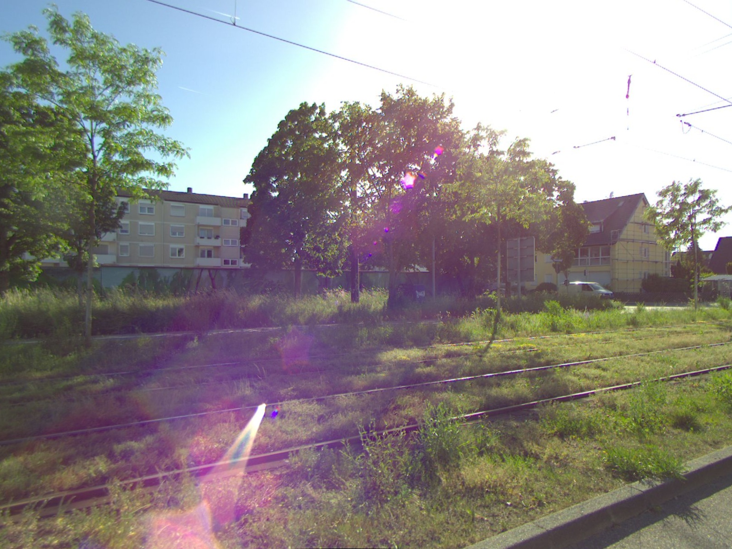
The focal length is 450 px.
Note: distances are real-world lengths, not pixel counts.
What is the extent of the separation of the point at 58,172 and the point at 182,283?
20421 millimetres

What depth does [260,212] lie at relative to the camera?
82.5ft

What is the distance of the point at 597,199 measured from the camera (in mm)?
57378

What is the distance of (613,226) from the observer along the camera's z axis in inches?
2026

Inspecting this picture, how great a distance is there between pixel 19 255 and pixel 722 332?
25984mm

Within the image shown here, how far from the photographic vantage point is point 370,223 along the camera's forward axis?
76.0 ft

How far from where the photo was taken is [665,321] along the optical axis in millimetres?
17415

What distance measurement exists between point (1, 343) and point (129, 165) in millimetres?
4055

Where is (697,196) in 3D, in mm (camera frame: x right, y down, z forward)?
(14566, -3289, 20374)

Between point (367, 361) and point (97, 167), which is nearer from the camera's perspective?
point (367, 361)

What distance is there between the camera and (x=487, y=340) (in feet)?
36.0

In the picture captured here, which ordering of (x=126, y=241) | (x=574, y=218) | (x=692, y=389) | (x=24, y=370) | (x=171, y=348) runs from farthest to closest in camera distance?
(x=126, y=241) → (x=574, y=218) → (x=171, y=348) → (x=24, y=370) → (x=692, y=389)

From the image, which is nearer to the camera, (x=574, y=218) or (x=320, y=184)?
(x=320, y=184)

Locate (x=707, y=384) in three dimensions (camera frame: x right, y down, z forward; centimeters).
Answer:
(453, 142, 613)

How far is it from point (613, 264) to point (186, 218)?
5517cm

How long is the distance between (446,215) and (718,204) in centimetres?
1208

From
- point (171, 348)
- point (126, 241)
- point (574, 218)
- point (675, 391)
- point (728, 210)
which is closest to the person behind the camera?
point (675, 391)

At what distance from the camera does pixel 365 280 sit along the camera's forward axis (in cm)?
3380

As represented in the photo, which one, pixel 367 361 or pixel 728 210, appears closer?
pixel 367 361

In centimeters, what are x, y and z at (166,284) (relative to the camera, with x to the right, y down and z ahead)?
(-1185, 60, 2634)

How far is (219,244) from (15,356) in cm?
5922

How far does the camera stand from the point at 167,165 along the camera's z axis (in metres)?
8.31

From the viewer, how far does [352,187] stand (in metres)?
23.2
